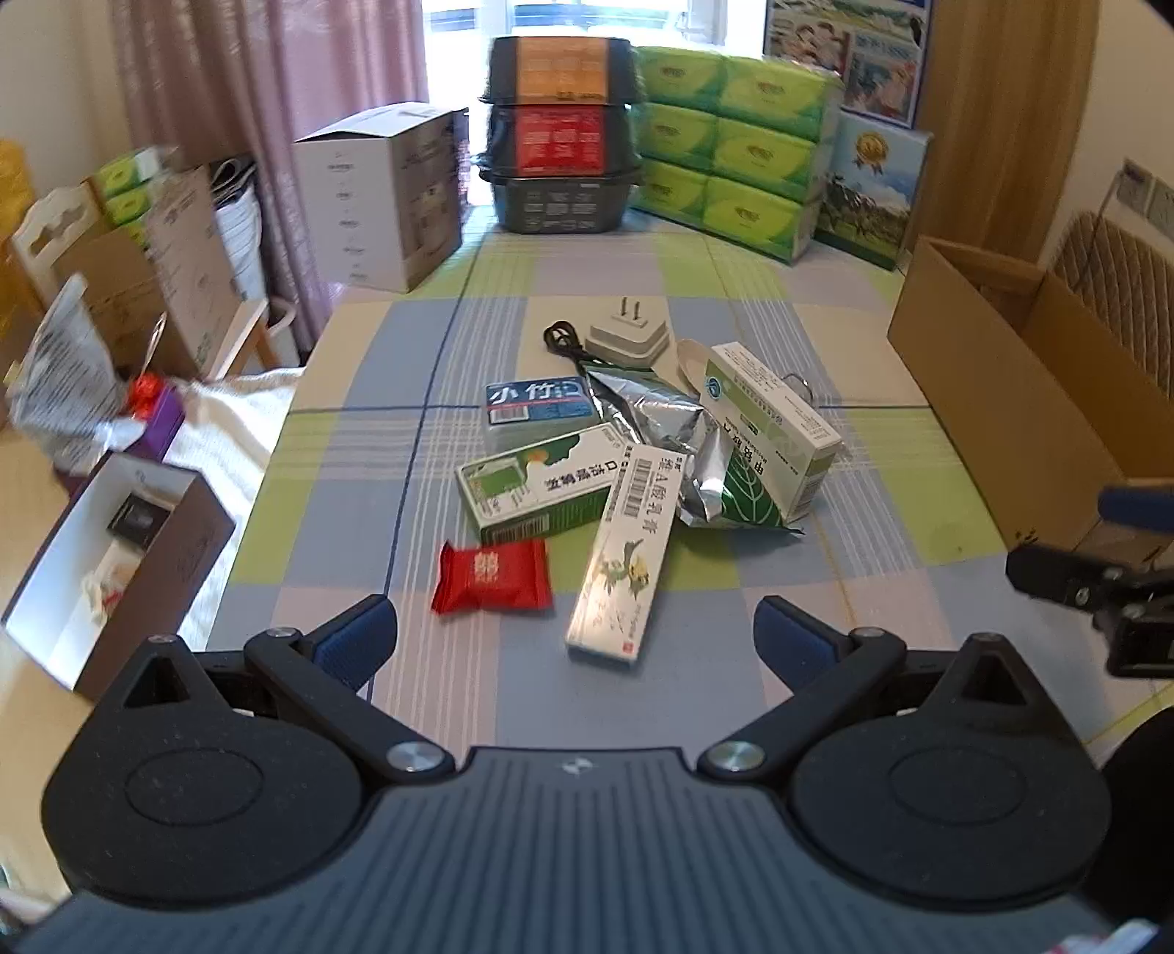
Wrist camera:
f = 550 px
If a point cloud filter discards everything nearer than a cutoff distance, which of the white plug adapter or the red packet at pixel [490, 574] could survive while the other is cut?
the white plug adapter
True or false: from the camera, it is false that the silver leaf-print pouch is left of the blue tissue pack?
true
